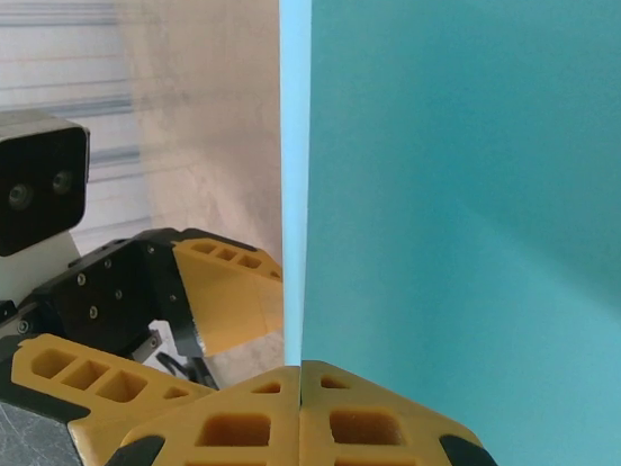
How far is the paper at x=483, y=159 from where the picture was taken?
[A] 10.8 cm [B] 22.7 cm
A
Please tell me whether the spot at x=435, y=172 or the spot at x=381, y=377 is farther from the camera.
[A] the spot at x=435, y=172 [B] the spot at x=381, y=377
B
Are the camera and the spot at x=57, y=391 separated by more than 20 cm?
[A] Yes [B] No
B
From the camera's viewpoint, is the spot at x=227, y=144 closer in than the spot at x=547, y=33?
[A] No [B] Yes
A
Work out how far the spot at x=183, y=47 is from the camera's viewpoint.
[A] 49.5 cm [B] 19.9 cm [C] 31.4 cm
C
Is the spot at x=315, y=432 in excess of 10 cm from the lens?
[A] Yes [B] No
B
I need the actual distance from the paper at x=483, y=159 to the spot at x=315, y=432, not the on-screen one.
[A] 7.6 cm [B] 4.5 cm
A
